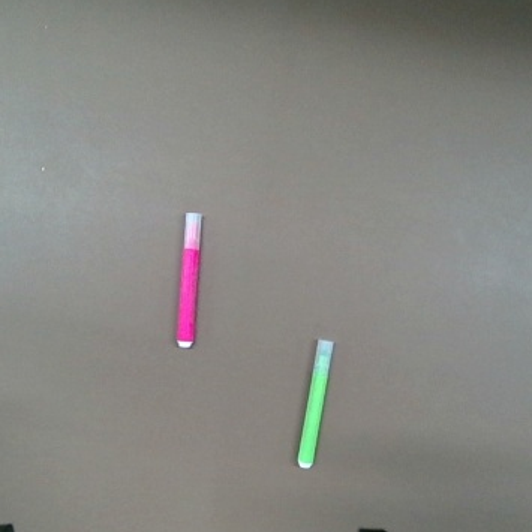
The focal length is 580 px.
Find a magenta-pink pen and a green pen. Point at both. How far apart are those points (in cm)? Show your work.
Magenta-pink pen: at (192, 218), depth ≈ 57.2 cm
Green pen: at (325, 348), depth ≈ 58.4 cm
Offset in the image plane ≈ 18.5 cm
Depth offset = 58.4 − 57.2 = 1.2 cm
Distance = √(offset in the image plane² + depth offset²) = √(18.5² + 1.2²) = 18.5 cm
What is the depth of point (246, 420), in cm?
59.6
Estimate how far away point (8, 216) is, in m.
0.576
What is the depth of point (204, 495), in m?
0.601
